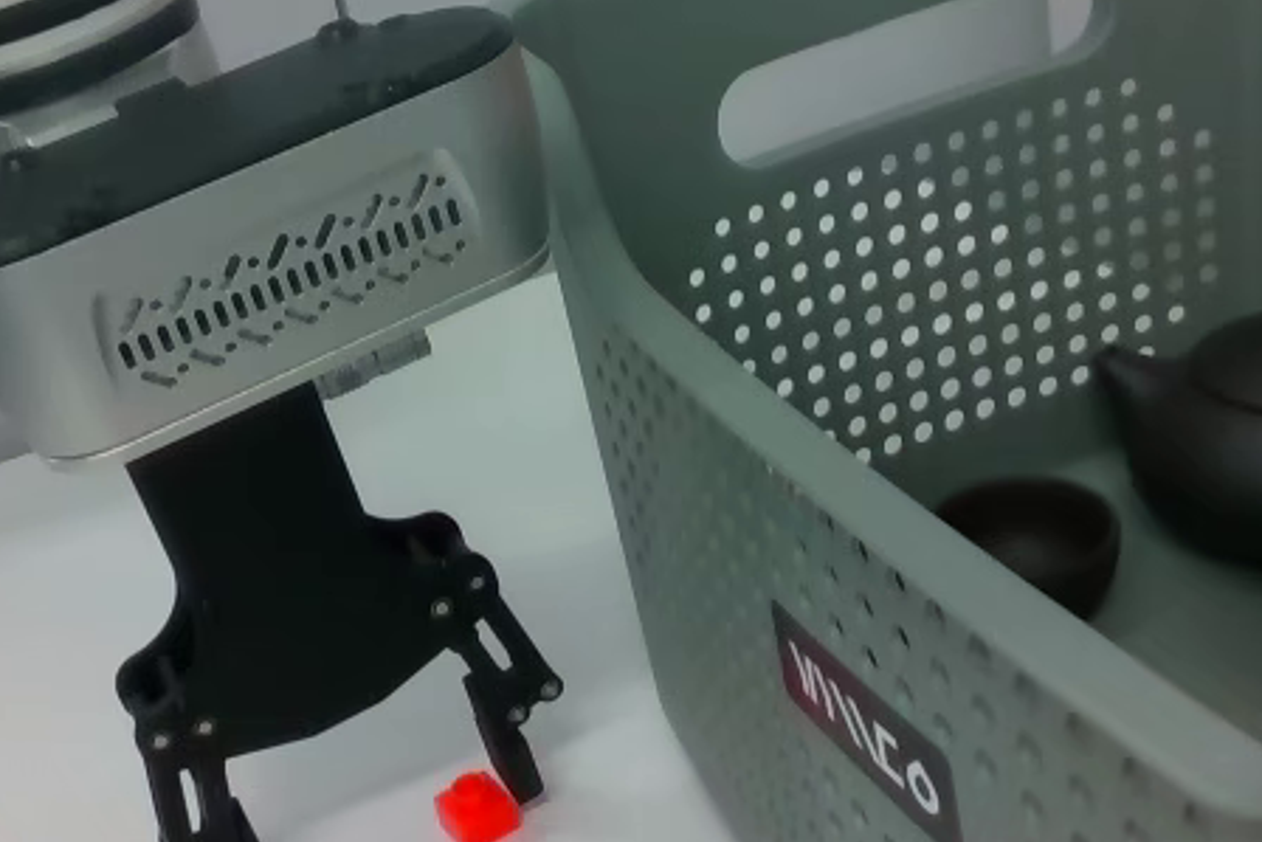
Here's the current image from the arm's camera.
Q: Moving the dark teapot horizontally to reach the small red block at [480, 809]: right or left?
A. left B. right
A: A
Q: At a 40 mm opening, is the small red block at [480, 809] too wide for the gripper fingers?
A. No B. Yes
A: A
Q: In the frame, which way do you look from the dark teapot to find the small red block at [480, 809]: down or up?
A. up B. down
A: B
